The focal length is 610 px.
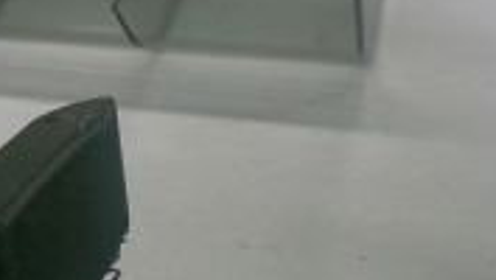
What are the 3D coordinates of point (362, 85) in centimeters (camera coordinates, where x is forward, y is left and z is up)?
(15.8, -3.0, 1.4)

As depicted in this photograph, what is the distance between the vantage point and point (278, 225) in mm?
143

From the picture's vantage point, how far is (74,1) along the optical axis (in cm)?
15.5

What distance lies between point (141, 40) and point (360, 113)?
0.198 feet

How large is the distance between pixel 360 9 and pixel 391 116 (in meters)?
0.032

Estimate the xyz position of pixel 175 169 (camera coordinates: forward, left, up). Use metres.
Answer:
(0.156, 0.018, -0.007)

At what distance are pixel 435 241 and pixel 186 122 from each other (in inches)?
2.80

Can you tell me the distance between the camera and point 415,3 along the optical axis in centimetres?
16.9

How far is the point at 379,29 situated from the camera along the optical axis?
6.57 inches

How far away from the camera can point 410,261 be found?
0.131 metres

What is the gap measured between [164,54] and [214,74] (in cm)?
1.8

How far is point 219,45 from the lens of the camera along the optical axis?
158mm

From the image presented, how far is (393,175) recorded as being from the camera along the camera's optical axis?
0.143m

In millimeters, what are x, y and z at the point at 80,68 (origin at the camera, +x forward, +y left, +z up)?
(181, 48, 21)

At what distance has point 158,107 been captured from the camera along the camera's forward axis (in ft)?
0.551

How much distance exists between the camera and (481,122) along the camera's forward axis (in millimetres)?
145

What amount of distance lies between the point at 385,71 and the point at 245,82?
0.038m

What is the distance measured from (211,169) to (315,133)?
28 millimetres
